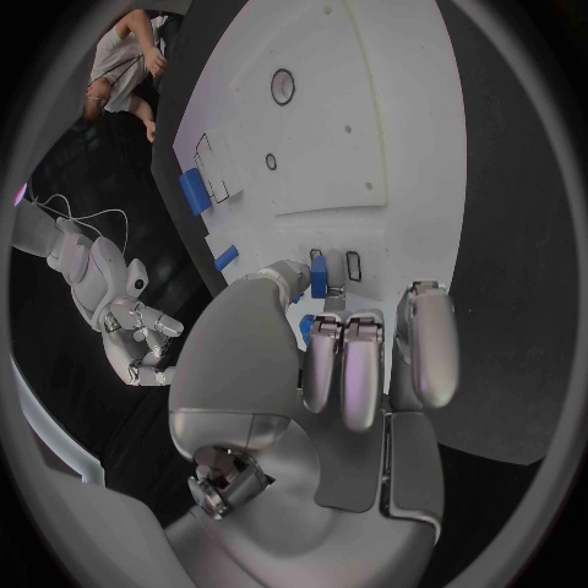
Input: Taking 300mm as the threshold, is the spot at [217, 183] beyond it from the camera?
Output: no
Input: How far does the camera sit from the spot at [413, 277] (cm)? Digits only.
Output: 10.3
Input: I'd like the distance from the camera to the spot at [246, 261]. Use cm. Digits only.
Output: 23.4
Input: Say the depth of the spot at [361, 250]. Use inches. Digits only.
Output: 4.5
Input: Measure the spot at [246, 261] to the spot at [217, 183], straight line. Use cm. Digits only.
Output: 9.9
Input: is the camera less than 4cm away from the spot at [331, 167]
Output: no
